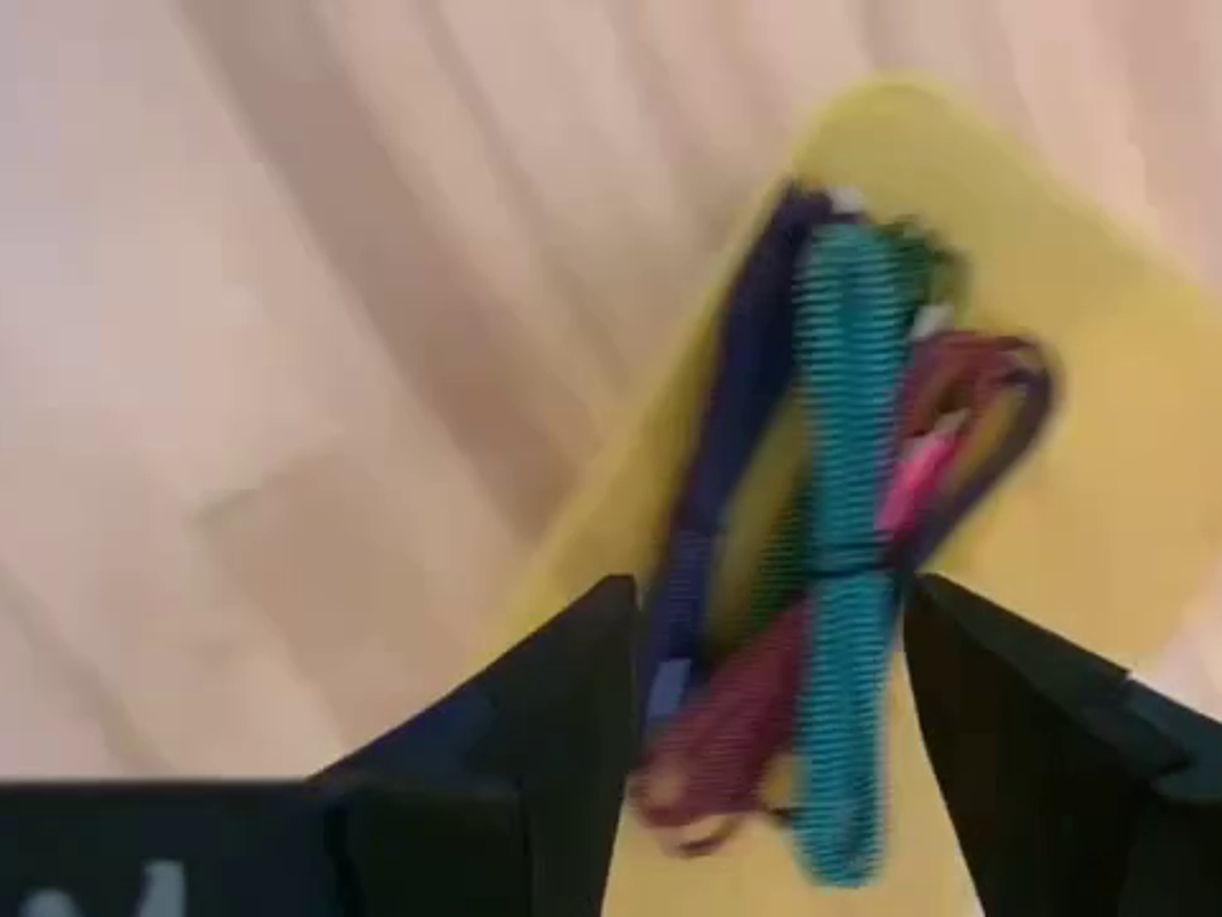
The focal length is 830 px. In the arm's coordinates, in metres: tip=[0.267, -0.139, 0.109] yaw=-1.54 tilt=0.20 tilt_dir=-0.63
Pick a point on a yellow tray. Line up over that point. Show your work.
Yellow tray: pixel (1093, 546)
Going straight down, the gripper lands at: (701, 463)
Gap right in the picture: about 0.121 m
Gap up in the picture: about -0.034 m
Picture right, in the arm's axes = (cos(yaw), sin(yaw)) = (cos(-1.54), sin(-1.54)) = (0.031, -1.000)
Picture up, in the arm's axes = (-sin(yaw), cos(yaw)) = (1.000, 0.031)
Move = gap right * picture right + gap up * picture up = 0.121 * (0.031, -1.000) + (-0.034) * (1.000, 0.031) = (-0.030, -0.122) m
New position = tip + move = (0.267, -0.139) + (-0.030, -0.122) = (0.237, -0.261) m
Length of the move = sqrt((-0.030)^2 + (-0.122)^2) = 0.126 m
Lined up to begin with (within 0.02 m)? 0.126 >= 0.02, so no
